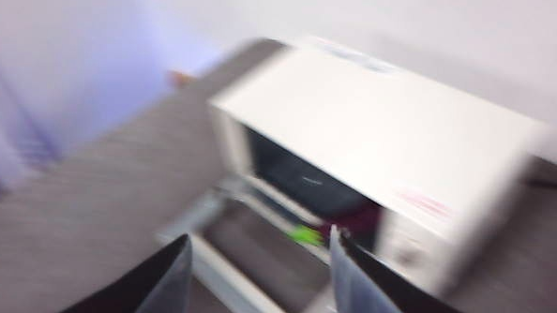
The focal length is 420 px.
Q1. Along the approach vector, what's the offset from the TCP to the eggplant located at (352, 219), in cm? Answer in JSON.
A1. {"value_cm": 35.4}

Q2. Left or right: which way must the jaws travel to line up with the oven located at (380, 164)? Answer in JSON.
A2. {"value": "right"}

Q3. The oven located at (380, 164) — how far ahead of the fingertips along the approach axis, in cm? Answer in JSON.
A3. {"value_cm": 32.0}

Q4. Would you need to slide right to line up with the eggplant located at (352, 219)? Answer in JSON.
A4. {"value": true}

